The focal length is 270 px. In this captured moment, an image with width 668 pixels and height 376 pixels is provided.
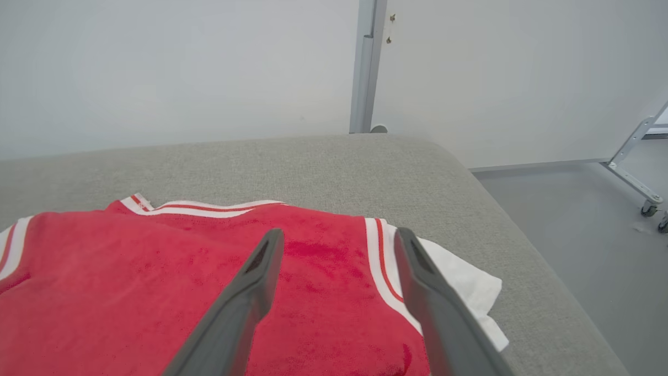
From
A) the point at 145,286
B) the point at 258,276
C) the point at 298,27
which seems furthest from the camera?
the point at 298,27

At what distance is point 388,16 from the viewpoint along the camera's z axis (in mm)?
505

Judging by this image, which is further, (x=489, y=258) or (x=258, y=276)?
(x=489, y=258)

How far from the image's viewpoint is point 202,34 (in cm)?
42.4

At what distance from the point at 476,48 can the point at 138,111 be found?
687 mm

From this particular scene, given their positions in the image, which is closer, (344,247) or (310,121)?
(344,247)

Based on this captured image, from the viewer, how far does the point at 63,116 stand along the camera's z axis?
1.472 feet

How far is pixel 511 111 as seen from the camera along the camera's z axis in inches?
28.10

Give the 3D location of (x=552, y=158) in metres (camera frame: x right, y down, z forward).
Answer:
(0.709, -0.095, 0.874)

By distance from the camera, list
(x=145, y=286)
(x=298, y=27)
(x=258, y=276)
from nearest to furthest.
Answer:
(x=258, y=276) → (x=145, y=286) → (x=298, y=27)

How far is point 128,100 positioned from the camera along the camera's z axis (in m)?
0.460

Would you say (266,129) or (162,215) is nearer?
(162,215)

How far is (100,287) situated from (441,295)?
0.230 metres

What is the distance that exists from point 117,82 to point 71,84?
7.1 centimetres

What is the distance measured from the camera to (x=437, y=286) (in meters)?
0.077

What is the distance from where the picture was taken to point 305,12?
1.439 ft

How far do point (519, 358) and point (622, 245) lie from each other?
865mm

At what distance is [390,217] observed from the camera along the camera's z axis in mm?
282

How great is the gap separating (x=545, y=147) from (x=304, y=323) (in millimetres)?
965

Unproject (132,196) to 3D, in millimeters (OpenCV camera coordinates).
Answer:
(-208, 9, 275)

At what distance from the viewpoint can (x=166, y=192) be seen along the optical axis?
290 millimetres

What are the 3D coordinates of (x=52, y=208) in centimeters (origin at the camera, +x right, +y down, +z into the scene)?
(-29.4, 2.2, 26.9)

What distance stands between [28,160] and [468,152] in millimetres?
905
